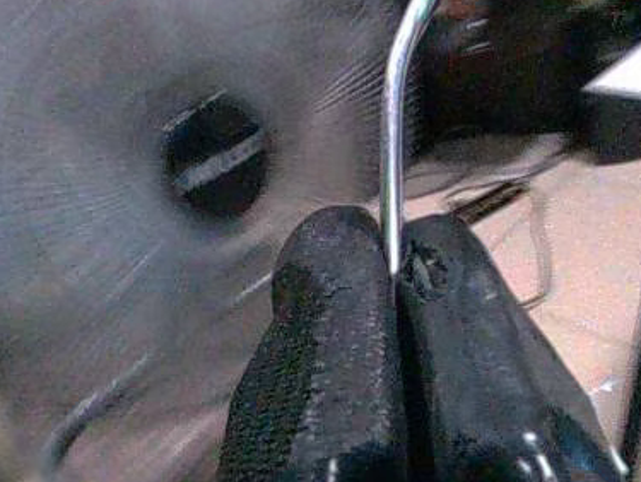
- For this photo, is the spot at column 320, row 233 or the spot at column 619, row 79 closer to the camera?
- The spot at column 320, row 233 is closer.
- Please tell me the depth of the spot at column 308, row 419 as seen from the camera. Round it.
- Roughly 6 cm from the viewpoint.
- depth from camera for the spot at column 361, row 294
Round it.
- The spot at column 361, row 294 sits about 7 cm away.
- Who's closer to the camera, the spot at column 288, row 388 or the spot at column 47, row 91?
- The spot at column 288, row 388 is closer to the camera.
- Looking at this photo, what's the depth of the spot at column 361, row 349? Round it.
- The camera is 7 cm from the spot at column 361, row 349.
